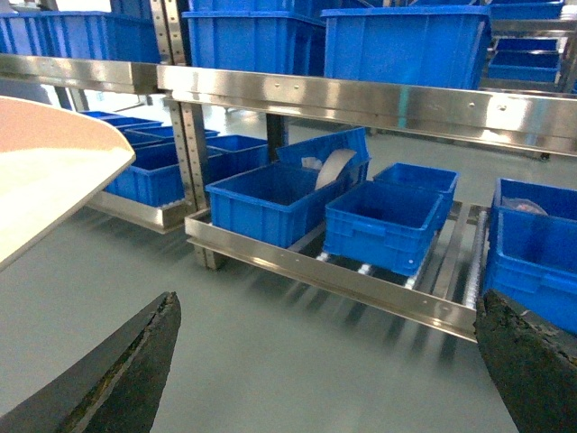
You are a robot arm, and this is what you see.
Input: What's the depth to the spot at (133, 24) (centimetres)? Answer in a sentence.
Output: That's 122.4 cm.
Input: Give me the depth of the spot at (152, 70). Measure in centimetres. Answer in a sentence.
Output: It's roughly 120.1 cm from the lens.
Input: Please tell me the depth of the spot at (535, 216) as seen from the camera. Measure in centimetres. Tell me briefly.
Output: About 119.8 cm from the camera.
